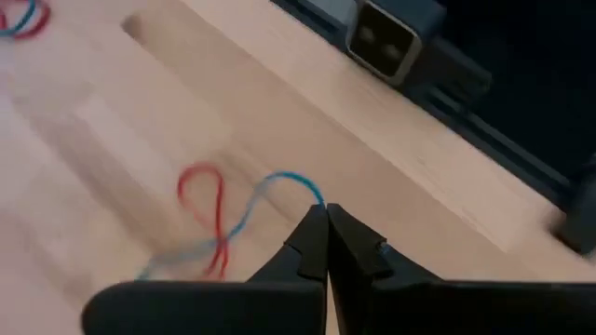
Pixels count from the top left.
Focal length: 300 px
Give me the depth of the surface at (124, 314). A rough figure will do. Don't use digits.
four centimetres
Please compute the straight-line distance between the surface at (68, 227) and the surface at (135, 210). A rough figure will do. Don't use digits.
four centimetres
What's the difference between how far the surface at (278, 34) is and how far the surface at (499, 252) is from the camera? A rough figure will do. Don't use digits.
five centimetres
Which one is more in the foreground, the surface at (268, 34) or the surface at (175, 216)?
the surface at (175, 216)
